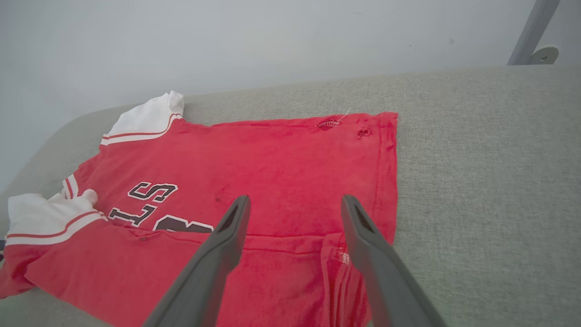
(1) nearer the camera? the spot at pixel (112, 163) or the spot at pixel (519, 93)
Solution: The spot at pixel (519, 93).
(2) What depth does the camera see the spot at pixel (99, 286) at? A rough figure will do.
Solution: 21 cm.
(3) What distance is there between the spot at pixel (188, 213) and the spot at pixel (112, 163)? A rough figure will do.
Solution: 19 cm.
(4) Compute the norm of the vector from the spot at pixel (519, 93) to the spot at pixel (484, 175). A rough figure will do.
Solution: 12 cm.
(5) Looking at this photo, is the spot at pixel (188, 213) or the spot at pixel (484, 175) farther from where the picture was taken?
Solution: The spot at pixel (188, 213).
